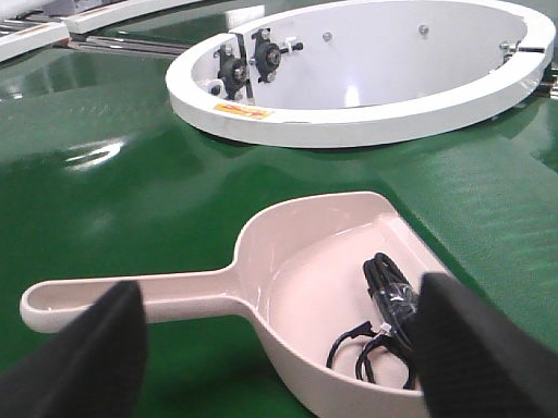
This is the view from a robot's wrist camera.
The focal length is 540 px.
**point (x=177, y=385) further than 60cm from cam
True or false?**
false

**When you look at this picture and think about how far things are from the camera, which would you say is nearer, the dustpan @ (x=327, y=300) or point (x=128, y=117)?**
the dustpan @ (x=327, y=300)

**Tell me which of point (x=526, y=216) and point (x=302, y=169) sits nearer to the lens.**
point (x=526, y=216)

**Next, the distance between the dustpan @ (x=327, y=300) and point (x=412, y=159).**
approximately 23.8cm

